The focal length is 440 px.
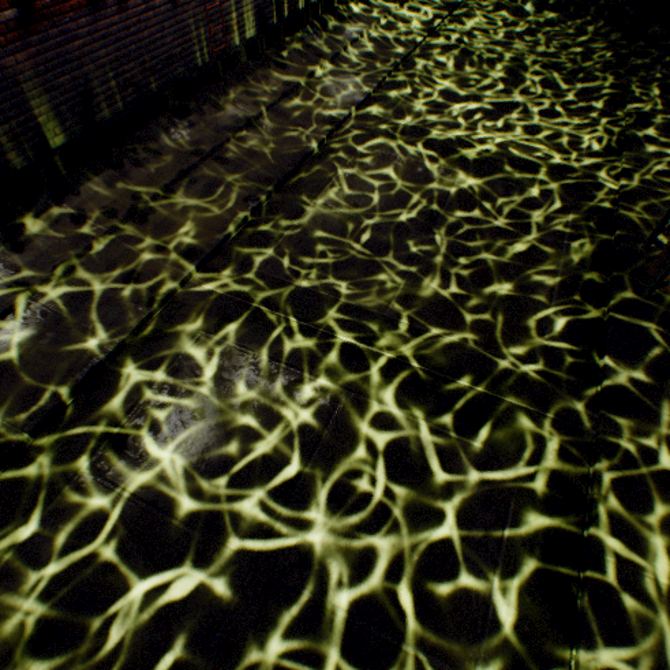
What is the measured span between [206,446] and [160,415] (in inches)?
24.6

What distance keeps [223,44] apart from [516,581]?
9449 millimetres

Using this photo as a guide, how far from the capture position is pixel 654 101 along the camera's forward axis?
365 inches

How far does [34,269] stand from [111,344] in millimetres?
1417

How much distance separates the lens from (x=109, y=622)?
3.46 m

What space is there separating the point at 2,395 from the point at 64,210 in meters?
2.60

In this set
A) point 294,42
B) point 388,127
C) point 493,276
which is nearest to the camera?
point 493,276

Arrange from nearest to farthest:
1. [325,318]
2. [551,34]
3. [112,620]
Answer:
[112,620] → [325,318] → [551,34]

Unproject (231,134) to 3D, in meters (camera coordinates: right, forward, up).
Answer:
(-1.77, 7.43, 3.41)

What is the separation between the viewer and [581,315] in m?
5.49

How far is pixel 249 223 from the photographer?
6.50m

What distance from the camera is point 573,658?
10.7ft

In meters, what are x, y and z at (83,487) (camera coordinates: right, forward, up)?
(-2.35, 4.04, -1.43)

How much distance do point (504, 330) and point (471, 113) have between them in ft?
20.2

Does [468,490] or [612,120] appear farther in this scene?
[612,120]

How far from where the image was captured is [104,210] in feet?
19.4

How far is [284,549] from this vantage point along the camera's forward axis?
3842mm

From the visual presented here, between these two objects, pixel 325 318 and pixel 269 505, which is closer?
pixel 269 505

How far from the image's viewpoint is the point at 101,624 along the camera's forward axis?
11.3 ft

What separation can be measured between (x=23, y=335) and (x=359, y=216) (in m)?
4.80

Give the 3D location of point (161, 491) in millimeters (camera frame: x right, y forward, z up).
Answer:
(-1650, 4121, -1493)

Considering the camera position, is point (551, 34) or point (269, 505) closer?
point (269, 505)

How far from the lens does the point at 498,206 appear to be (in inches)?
285
